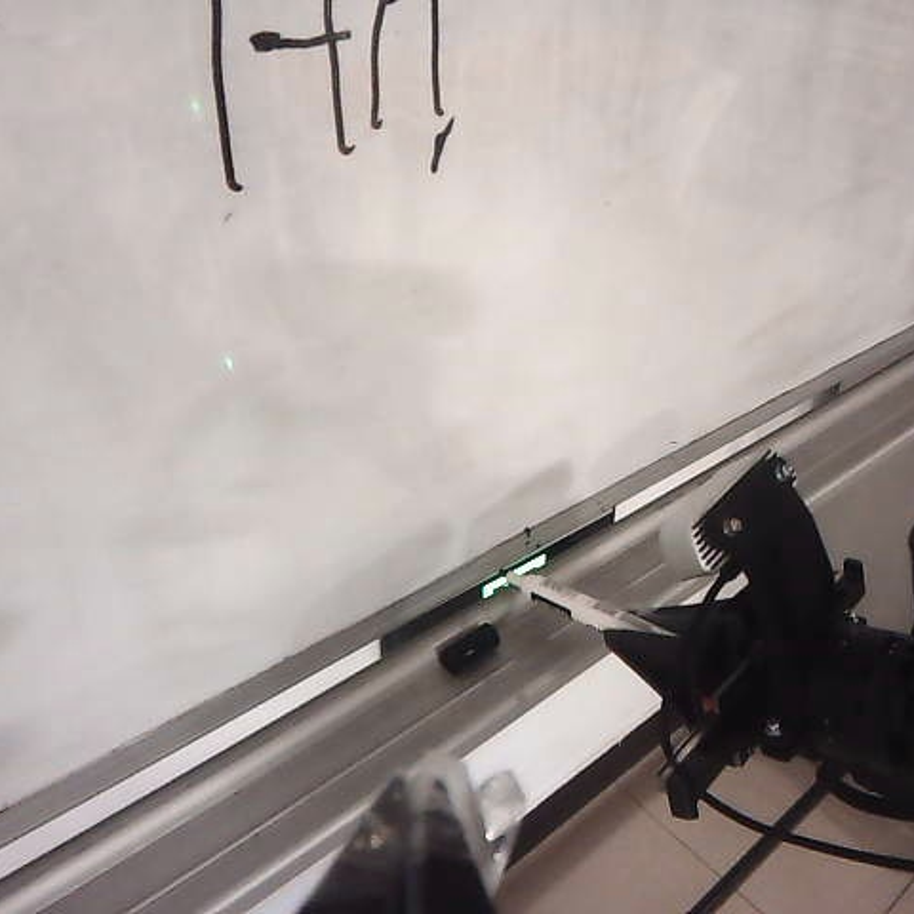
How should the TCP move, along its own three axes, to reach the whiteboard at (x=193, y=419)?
left 103 mm; down 62 mm; forward 219 mm
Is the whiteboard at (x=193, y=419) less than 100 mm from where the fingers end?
no
